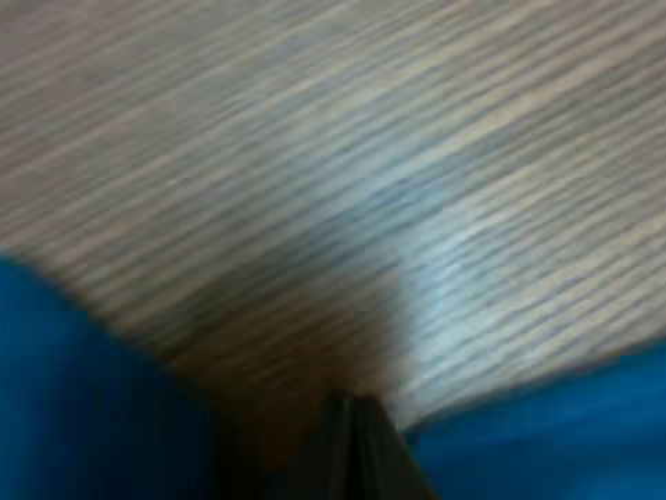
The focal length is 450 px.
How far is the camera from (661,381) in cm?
10.2

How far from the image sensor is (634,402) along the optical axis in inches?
4.02

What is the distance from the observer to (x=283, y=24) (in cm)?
11.5

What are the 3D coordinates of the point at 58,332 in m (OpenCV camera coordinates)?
(-0.061, 0.019, 0.104)

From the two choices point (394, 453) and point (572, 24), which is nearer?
point (394, 453)

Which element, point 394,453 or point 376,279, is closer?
point 394,453

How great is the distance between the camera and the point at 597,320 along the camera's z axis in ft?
0.346

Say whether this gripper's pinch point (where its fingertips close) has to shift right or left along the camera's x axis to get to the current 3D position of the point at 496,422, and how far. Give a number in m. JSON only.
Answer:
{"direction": "right", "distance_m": 0.034}

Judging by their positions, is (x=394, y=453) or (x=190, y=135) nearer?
(x=394, y=453)

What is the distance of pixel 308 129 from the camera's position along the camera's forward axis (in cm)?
11.2

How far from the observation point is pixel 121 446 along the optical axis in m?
0.100

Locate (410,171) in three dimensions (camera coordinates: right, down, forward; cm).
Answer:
(1.9, -1.9, 11.0)

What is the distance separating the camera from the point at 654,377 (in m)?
0.102

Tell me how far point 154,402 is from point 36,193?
57mm

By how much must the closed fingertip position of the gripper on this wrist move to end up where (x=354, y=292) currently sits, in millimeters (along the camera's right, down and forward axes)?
(1, -24, 12)

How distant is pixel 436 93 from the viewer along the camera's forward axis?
0.112 meters

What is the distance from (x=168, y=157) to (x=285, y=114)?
3.0cm

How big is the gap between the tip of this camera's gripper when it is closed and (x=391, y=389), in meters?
0.014

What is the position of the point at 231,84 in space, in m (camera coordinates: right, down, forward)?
(-0.025, -0.041, 0.113)

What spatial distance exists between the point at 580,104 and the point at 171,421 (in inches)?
4.95

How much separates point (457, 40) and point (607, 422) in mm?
100

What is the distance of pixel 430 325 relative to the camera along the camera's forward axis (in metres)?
0.106

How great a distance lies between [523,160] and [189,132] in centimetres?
8.3

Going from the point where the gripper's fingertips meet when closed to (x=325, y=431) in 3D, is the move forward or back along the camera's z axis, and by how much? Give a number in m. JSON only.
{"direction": "back", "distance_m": 0.022}
